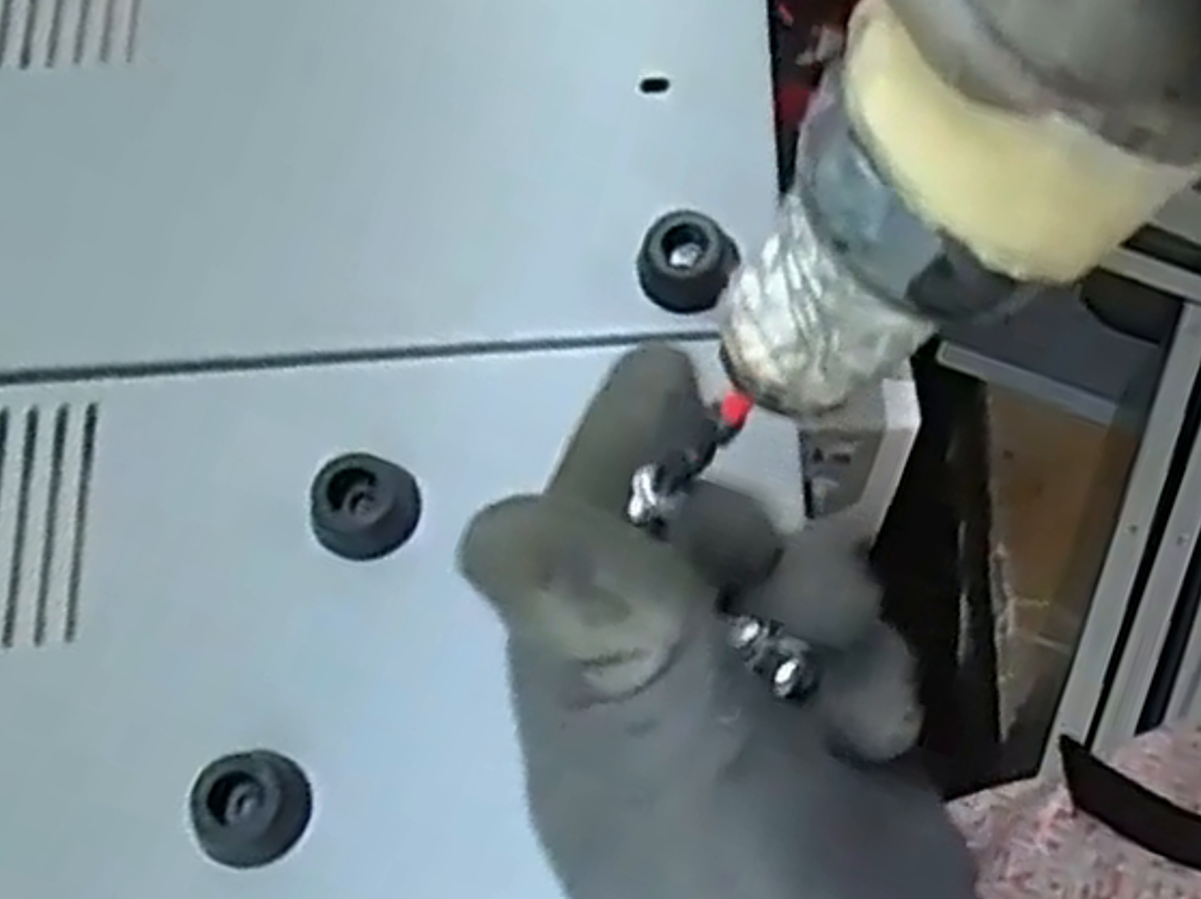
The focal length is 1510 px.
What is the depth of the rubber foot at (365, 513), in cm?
34.7
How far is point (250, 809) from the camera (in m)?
0.317
